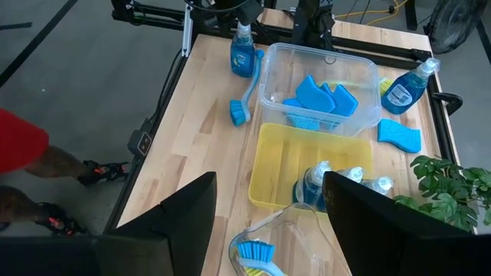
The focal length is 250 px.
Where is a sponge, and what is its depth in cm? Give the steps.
Position in the image: (403, 136)
Opposite edges: (378, 128), (420, 143)
Size in pixels = √((420 − 378)² + (143 − 128)²) = 45 px
Physical size ≈ 11.1 cm
Depth = focal length × physical size ÷ size in pixels = 250 × 11.1 ÷ 45 = 61.7 cm
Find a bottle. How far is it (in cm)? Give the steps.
Position in the image: (403, 95)
Opposite edges: (387, 109), (436, 60)
Size in pixels = √((436 − 387)² + (109 − 60)²) = 69 px
Physical size ≈ 16.4 cm
Depth = focal length × physical size ÷ size in pixels = 250 × 16.4 ÷ 69 = 59.4 cm
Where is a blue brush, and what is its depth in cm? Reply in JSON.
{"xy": [239, 106], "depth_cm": 63.6}
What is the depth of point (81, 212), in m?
1.302
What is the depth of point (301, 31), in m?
0.747
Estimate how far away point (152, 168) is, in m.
0.572
